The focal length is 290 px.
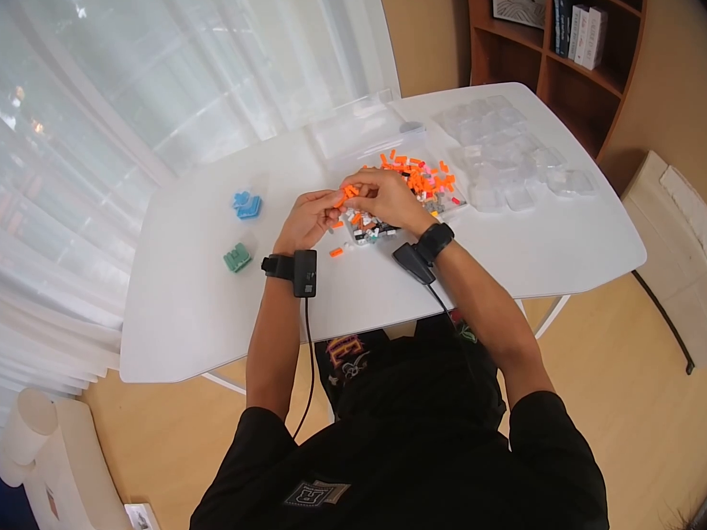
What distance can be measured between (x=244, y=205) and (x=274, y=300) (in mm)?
265

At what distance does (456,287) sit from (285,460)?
12.78 inches

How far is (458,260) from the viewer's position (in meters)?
0.39

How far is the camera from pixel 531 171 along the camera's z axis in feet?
1.59

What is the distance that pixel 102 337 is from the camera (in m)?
1.40

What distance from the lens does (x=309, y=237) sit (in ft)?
1.53

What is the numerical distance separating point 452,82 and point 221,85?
5.321 ft

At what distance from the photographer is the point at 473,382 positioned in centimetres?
45.8

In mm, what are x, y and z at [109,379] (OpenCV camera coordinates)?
(-1494, 724, 1238)

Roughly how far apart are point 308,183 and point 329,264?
0.21 meters

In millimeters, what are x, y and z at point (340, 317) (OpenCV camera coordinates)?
(-22, 86, 480)

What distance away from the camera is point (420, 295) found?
1.495ft

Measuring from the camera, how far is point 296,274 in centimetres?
42.5

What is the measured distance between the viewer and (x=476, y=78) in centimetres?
122.0

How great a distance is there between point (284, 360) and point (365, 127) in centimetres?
56.7

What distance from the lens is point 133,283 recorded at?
589mm

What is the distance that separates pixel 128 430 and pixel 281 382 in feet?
5.16

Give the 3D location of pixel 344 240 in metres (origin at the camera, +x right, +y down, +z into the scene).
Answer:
(-0.015, -0.043, 0.517)
